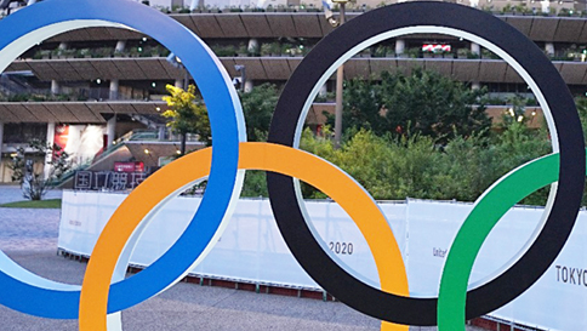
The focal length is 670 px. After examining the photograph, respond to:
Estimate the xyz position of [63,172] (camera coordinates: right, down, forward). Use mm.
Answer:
(-14939, 523, 49040)

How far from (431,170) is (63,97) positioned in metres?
40.2

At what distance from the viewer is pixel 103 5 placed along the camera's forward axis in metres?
4.00

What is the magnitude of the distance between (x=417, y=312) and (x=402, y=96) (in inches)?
889

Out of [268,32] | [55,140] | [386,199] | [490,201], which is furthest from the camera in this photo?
[55,140]

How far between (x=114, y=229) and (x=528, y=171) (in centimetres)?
224

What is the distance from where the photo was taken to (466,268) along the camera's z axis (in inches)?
133

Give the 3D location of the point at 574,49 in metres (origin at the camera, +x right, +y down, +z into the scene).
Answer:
(18.27, -7.68, 41.08)

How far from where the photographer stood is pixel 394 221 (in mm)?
11101

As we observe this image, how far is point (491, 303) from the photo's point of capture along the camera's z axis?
342cm

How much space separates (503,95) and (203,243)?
38.9 meters

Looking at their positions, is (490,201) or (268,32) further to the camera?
(268,32)

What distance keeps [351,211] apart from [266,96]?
2658cm

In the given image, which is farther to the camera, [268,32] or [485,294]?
[268,32]

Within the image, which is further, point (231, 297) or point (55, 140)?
point (55, 140)

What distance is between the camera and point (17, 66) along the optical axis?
5472 centimetres

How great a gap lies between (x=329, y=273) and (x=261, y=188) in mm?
14438

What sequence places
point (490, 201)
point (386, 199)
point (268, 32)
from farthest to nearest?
point (268, 32)
point (386, 199)
point (490, 201)

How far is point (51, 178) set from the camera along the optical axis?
1880 inches

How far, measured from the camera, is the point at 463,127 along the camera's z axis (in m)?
25.8

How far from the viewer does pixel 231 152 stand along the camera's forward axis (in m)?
3.71

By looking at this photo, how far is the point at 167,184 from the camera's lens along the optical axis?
3847 mm

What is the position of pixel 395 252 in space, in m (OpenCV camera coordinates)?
(0.56, 0.47, 3.57)
